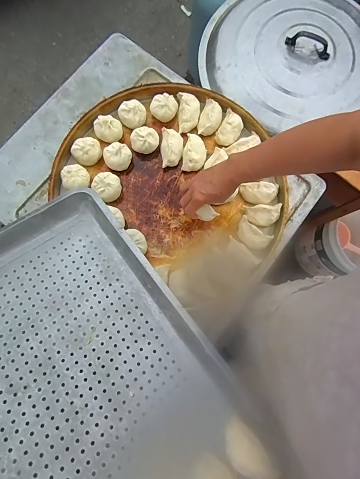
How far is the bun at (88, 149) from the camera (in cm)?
65.9
